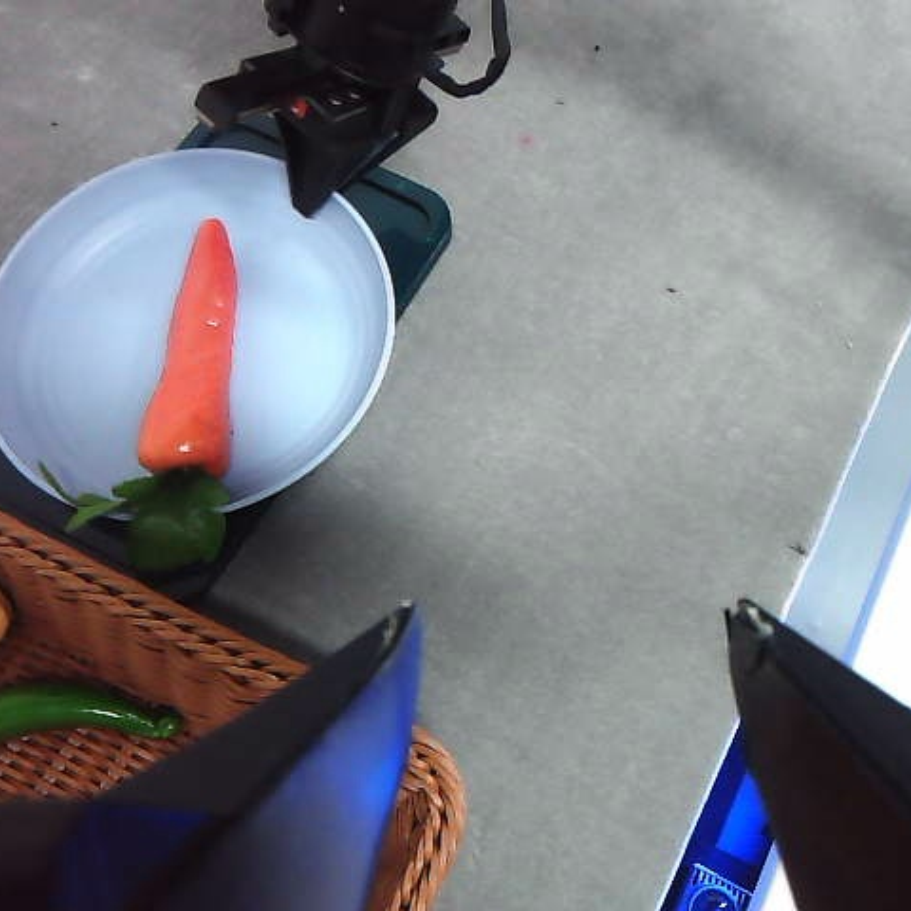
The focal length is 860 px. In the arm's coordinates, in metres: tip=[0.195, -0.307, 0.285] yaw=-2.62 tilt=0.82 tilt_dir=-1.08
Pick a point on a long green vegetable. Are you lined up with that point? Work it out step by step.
Long green vegetable: pixel (8, 712)
Going straight down, the gripper lands at: (561, 795)
Offset right in the image ~ -0.221 m
Offset up in the image ~ 0.029 m
Image right, in the arm's axes = (cos(yaw), sin(yaw)) = (cos(-2.62), sin(-2.62)) = (-0.867, -0.498)
Image up, in the arm's axes = (-sin(yaw), cos(yaw)) = (0.498, -0.867)
Move = offset right * image right + offset up * image up = -0.221 * (-0.867, -0.498) + 0.029 * (0.498, -0.867) = (0.206, 0.085) m
Target = tip + move = (0.195, -0.307) + (0.206, 0.085) = (0.401, -0.222) m
Distance to move = sqrt(0.206**2 + 0.085**2) = 0.223 m
Lined up (within 0.02 m)? 0.223 >= 0.02, so no
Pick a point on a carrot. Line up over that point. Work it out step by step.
Carrot: pixel (186, 422)
Going straight down, the gripper lands at: (561, 795)
Offset right in the image ~ -0.172 m
Offset up in the image ~ 0.158 m
Image right, in the arm's axes = (cos(yaw), sin(yaw)) = (cos(-2.62), sin(-2.62)) = (-0.867, -0.498)
Image up, in the arm's axes = (-sin(yaw), cos(yaw)) = (0.498, -0.867)
Move = offset right * image right + offset up * image up = -0.172 * (-0.867, -0.498) + 0.158 * (0.498, -0.867) = (0.228, -0.051) m
Target = tip + move = (0.195, -0.307) + (0.228, -0.051) = (0.423, -0.358) m
Distance to move = sqrt(0.228**2 + (-0.051)**2) = 0.234 m
Lined up already (within 0.02 m)? 0.234 >= 0.02, so no
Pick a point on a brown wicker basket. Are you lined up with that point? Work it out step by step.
Brown wicker basket: pixel (84, 621)
Going straight down, the gripper lands at: (561, 795)
Offset right in the image ~ -0.193 m
Offset up in the image ~ 0.063 m
Image right, in the arm's axes = (cos(yaw), sin(yaw)) = (cos(-2.62), sin(-2.62)) = (-0.867, -0.498)
Image up, in the arm's axes = (-sin(yaw), cos(yaw)) = (0.498, -0.867)
Move = offset right * image right + offset up * image up = -0.193 * (-0.867, -0.498) + 0.063 * (0.498, -0.867) = (0.199, 0.041) m
Target = tip + move = (0.195, -0.307) + (0.199, 0.041) = (0.394, -0.266) m
Distance to move = sqrt(0.199**2 + 0.041**2) = 0.203 m
Lined up (within 0.02 m)? 0.203 >= 0.02, so no
